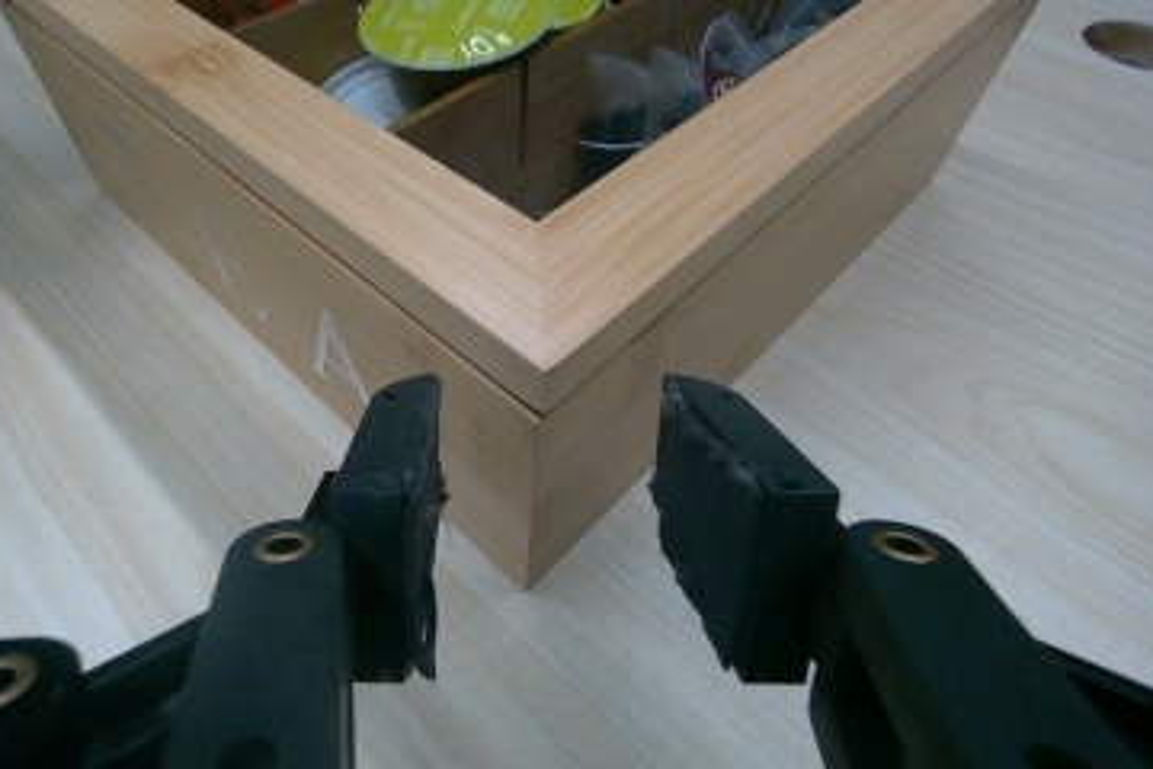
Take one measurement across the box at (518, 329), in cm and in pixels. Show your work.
Actual size ≈ 13.0 cm
Edge pixels: (518, 65), (518, 581)
Size in the image = 581 - 65 = 516 px
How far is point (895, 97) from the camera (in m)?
0.157
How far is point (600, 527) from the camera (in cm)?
18.1
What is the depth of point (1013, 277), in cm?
23.5
